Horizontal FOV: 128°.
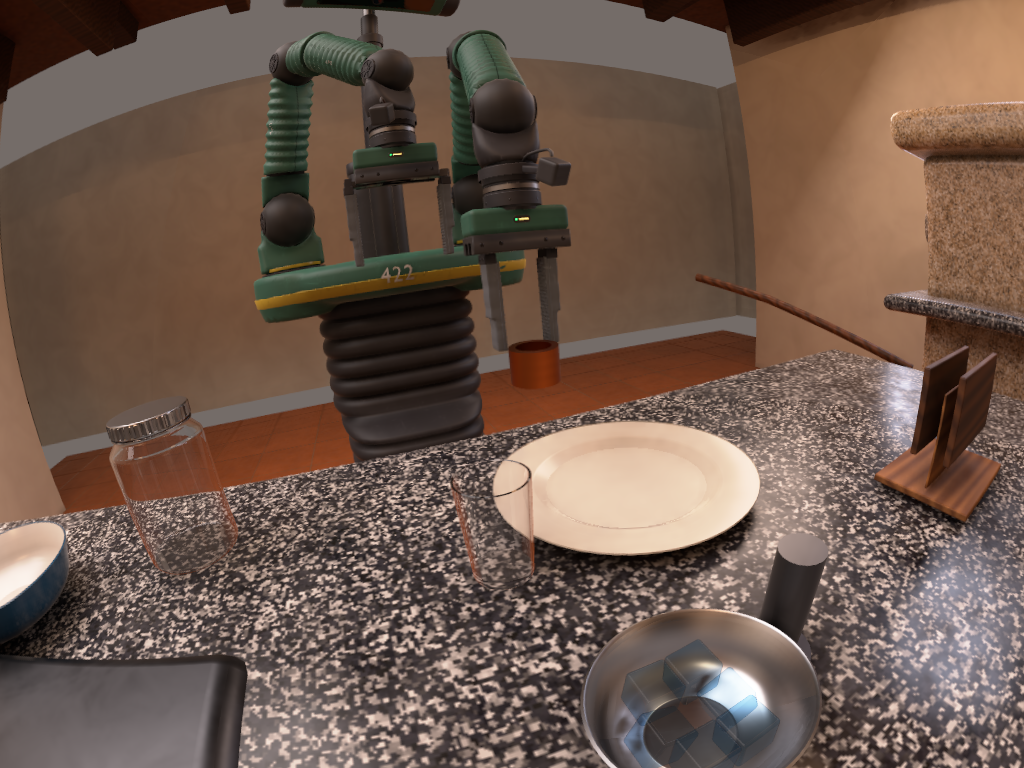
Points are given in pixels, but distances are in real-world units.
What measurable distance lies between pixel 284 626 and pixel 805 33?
4242 mm

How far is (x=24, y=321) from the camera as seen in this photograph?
10.477ft

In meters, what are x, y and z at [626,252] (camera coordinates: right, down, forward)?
(1.465, -1.682, 5.569)

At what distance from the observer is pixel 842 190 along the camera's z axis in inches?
99.37

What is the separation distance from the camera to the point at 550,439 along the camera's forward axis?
56.6 cm

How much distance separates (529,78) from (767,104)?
2898 mm

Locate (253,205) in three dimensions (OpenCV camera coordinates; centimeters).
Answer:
(-271.4, -187.4, 402.5)

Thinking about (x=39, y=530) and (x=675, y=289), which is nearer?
(x=39, y=530)

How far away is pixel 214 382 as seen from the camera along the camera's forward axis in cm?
430.0

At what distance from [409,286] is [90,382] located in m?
5.551

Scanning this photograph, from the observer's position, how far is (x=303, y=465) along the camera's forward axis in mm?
2768

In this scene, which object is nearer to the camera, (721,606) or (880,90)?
(721,606)

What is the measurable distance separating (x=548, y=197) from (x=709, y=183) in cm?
261.6

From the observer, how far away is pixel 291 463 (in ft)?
9.222

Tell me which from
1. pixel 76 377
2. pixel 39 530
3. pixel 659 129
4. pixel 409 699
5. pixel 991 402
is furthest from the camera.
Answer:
pixel 659 129

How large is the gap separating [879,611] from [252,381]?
5.245 m

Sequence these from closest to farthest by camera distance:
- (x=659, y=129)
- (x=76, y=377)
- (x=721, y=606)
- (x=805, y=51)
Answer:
(x=721, y=606) < (x=805, y=51) < (x=76, y=377) < (x=659, y=129)

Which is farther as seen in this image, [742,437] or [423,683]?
[742,437]

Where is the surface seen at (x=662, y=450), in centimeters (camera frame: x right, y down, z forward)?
(17.9, 7.9, 52.2)

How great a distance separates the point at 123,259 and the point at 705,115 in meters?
7.764

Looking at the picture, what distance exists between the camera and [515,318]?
5.293 meters

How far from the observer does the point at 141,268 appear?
12.191 ft

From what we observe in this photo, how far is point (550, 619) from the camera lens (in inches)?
11.67
